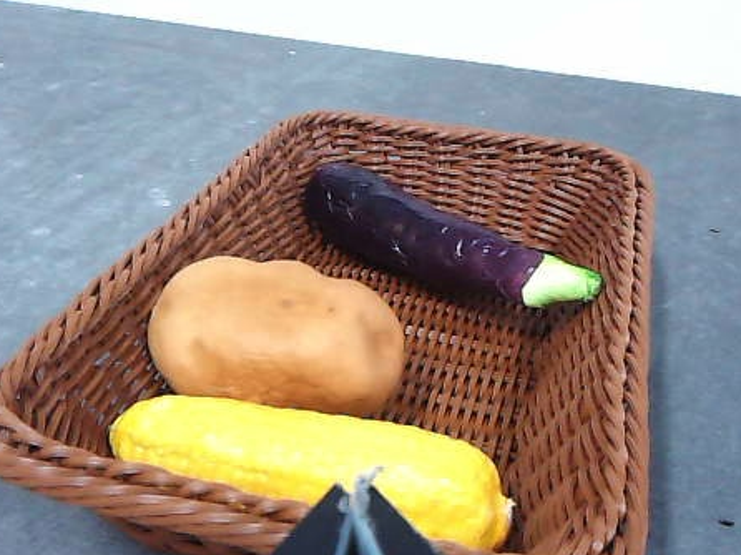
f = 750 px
[INFO] the eggplant camera distance: 361 millimetres
[INFO] the eggplant width across: 34 millimetres
[INFO] range to the yellow corn cob: 224 millimetres
